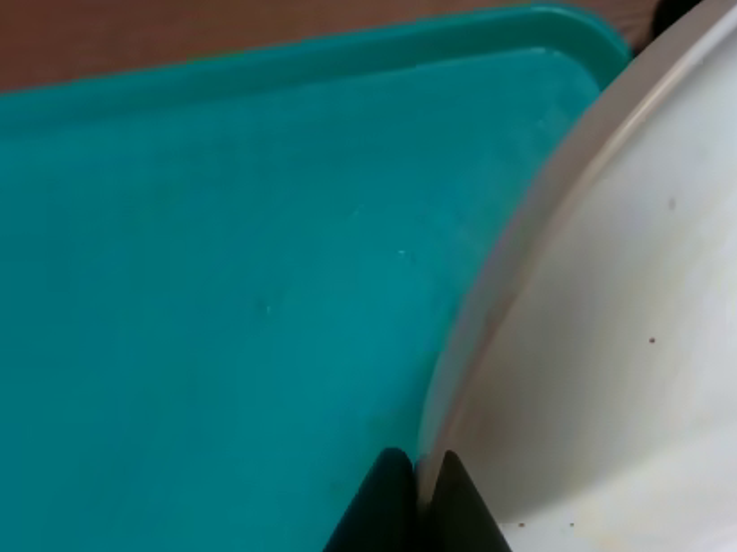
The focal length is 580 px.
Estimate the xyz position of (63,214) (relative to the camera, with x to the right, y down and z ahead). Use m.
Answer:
(-0.150, -0.031, 0.300)

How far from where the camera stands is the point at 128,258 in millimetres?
293

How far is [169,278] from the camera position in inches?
11.38

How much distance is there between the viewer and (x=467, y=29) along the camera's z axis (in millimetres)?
271

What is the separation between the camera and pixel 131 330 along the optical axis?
11.40 inches

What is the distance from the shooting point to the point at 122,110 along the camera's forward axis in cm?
29.8

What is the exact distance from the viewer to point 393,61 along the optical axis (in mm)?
279

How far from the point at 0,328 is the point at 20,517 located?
9.0cm

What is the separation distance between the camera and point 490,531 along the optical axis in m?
0.066

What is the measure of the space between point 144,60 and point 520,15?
7.41 inches

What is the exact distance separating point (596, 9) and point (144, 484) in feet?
1.019

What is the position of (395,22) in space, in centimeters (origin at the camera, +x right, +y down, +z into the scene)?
(1.4, -12.4, 28.4)

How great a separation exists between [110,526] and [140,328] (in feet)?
0.304

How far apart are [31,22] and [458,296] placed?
26.2cm

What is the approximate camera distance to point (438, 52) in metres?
0.276

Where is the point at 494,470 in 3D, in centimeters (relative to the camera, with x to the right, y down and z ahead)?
(2.3, 3.5, 10.3)

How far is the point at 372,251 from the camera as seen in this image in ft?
0.901

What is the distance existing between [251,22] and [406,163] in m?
0.108
